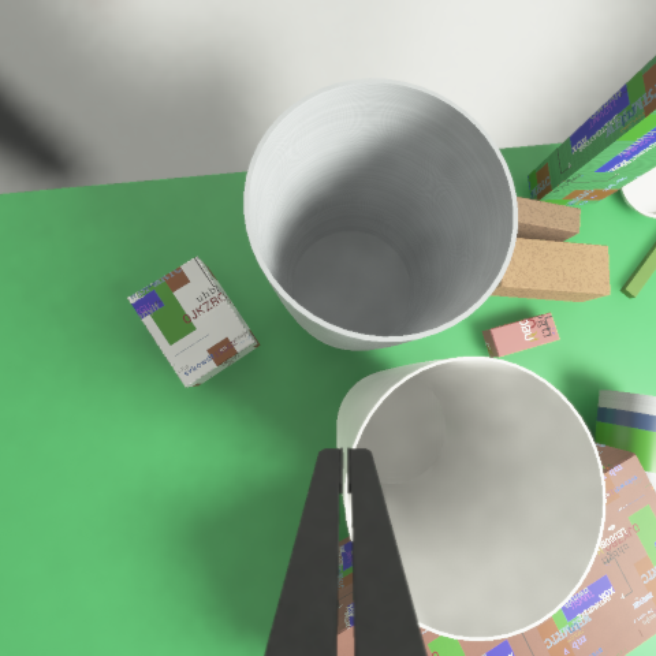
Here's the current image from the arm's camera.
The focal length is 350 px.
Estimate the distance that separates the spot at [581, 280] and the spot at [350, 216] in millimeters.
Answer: 207
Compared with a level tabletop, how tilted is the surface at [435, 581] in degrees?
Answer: 89
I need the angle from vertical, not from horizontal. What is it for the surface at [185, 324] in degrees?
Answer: 90
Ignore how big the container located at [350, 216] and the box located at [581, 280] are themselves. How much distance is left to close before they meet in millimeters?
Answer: 66
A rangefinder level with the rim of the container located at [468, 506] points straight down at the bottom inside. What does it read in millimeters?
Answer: 165
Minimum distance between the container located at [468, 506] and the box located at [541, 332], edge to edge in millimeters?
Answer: 62
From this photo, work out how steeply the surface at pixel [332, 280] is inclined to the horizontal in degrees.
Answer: 0
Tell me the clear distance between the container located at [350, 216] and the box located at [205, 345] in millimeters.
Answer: 38
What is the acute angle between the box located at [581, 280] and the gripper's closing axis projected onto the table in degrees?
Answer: 3
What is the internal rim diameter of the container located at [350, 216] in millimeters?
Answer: 120
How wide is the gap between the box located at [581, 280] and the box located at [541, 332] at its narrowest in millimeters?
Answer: 15
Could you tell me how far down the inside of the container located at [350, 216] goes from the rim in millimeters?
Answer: 158
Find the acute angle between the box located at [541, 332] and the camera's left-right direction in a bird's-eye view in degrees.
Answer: 15
